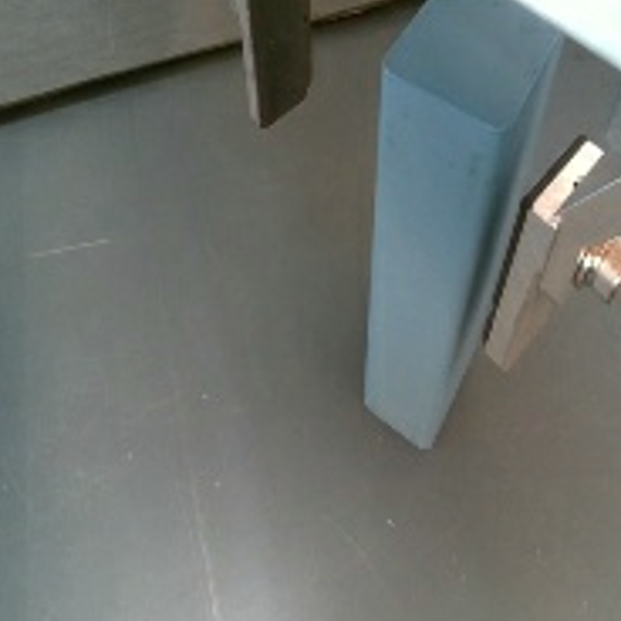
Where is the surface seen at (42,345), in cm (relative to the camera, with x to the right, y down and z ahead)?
(-9.6, 0.9, 19.5)

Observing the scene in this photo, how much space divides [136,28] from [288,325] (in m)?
0.137

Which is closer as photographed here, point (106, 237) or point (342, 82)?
point (106, 237)

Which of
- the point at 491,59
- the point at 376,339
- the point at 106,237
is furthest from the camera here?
the point at 106,237

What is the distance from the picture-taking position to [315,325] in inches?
7.61

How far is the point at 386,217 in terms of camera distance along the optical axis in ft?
0.389

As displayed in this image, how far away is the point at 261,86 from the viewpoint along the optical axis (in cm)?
12.5

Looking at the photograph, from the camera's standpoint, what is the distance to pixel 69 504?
16.9cm

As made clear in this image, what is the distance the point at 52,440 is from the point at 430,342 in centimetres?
12.6

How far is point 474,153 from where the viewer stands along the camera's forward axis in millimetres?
94

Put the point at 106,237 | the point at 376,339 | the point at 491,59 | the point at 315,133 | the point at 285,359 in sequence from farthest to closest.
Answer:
the point at 315,133
the point at 106,237
the point at 285,359
the point at 376,339
the point at 491,59

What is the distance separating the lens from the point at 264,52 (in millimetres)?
122

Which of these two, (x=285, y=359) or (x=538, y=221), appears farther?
(x=285, y=359)

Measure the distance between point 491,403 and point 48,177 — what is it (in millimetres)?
194

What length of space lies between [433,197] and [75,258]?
158 millimetres

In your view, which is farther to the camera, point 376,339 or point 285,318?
point 285,318

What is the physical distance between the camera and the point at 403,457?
0.169 meters

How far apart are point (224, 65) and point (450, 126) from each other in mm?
193

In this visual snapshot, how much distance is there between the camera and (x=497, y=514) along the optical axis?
0.159 meters

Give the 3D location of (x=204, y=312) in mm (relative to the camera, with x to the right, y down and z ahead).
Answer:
(-39, 0, 198)

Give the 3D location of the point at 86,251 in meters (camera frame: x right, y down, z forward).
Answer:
(-0.088, -0.018, 0.214)

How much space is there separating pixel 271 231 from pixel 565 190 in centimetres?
13.1

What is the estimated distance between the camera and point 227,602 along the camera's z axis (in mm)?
153
